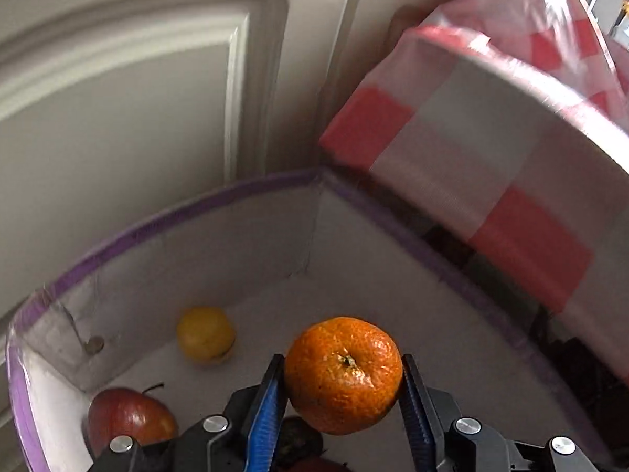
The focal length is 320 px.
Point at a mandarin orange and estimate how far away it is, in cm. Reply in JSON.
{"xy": [343, 375], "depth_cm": 9.8}
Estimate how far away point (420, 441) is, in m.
0.078
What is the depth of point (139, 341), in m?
0.213
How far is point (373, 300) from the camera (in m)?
0.264
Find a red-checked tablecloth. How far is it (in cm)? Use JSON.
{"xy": [527, 183], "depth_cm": 13.2}
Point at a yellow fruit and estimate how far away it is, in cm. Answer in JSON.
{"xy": [205, 335], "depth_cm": 21.9}
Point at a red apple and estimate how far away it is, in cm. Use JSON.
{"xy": [128, 417], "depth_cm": 15.2}
